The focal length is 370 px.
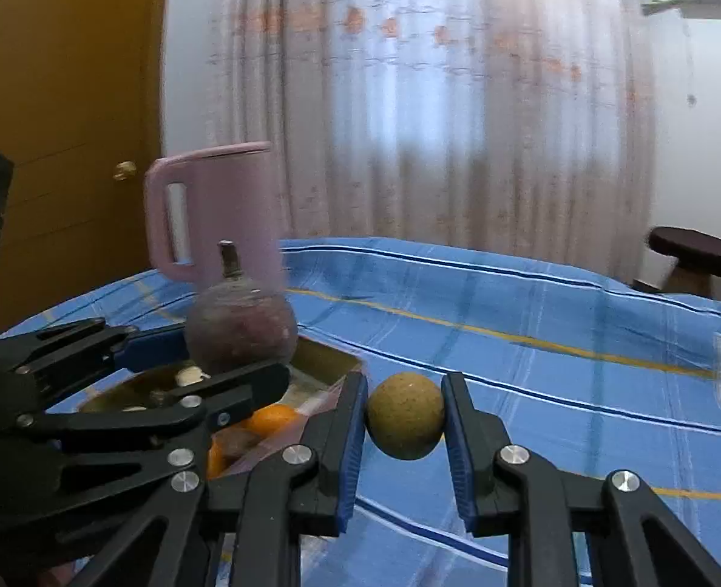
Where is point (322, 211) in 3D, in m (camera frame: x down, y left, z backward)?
(-0.252, 0.119, -1.129)

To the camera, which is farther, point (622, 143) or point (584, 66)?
point (622, 143)

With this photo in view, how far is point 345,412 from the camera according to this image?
0.316 feet

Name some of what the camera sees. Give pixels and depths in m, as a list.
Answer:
- purple fruit [242,327]: 0.142 m
- small tan round fruit [406,415]: 0.101 m
- blue checked tablecloth [578,353]: 0.321 m

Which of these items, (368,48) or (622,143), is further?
(622,143)

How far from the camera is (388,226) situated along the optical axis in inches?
50.23

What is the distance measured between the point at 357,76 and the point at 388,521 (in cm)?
115.0

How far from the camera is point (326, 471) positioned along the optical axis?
74 millimetres

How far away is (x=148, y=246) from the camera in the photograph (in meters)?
1.041

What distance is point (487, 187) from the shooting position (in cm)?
135.0

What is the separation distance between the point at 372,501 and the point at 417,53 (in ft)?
4.350

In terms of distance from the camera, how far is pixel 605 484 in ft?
0.196

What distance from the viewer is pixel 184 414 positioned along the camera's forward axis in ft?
0.333

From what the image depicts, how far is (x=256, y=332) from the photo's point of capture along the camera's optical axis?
145 mm

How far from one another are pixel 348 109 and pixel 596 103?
1401mm

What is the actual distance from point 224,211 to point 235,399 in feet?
1.230

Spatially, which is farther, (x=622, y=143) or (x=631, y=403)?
(x=622, y=143)

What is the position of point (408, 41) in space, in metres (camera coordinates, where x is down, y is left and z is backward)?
(-0.883, -0.147, -1.087)
